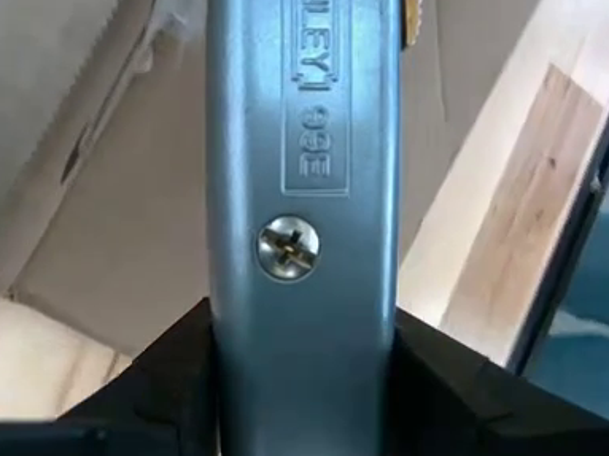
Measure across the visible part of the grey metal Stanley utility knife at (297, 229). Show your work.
Actual size: about 2.7 cm
Edges: (211, 228), (395, 231)
Size in pixels = sqrt((395 - 211)^2 + (231 - 228)^2) = 184 px
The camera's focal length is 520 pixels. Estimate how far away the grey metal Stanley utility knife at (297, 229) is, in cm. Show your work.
Distance from the camera = focal length * actual size / size in pixels = 520 * 2.7 / 184 = 7.6 cm
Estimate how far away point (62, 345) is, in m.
0.181
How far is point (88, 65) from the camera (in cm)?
17.6
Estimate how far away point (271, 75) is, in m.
0.071
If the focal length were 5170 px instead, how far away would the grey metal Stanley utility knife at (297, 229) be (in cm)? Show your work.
Distance from the camera = focal length * actual size / size in pixels = 5170 * 2.7 / 184 = 75.9 cm
